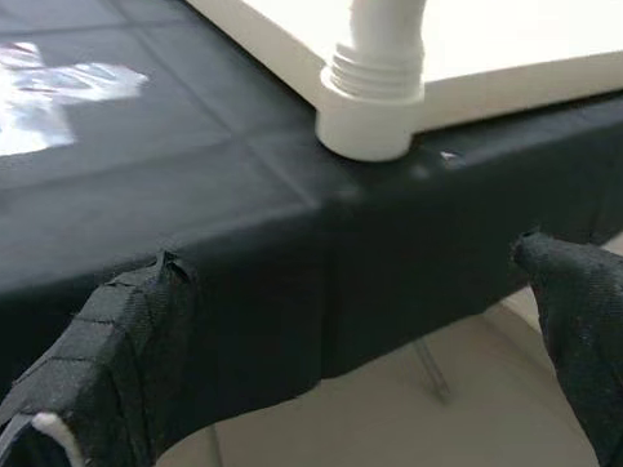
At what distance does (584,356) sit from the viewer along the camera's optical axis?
8.0 cm

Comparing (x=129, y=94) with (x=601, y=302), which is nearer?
(x=601, y=302)

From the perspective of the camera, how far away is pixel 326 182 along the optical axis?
0.27 meters

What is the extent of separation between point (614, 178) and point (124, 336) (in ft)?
1.22

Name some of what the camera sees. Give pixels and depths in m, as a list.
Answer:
- corner socket (375, 96): 0.268 m

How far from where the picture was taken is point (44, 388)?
0.212ft

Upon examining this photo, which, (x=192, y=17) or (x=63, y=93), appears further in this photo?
(x=192, y=17)

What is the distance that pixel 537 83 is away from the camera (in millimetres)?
338

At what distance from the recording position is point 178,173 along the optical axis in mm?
258

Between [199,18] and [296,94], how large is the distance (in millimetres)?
171

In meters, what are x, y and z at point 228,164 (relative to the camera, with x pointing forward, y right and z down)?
(0.270, -0.043, -0.036)

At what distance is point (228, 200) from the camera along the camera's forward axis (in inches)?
9.65

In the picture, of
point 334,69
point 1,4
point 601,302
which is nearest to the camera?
point 601,302

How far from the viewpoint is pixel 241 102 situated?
1.080ft

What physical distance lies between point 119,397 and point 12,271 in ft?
0.48

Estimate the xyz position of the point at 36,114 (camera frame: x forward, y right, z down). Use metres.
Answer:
(0.290, -0.153, -0.067)

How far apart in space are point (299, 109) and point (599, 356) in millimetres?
277

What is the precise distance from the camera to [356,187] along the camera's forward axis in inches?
10.55
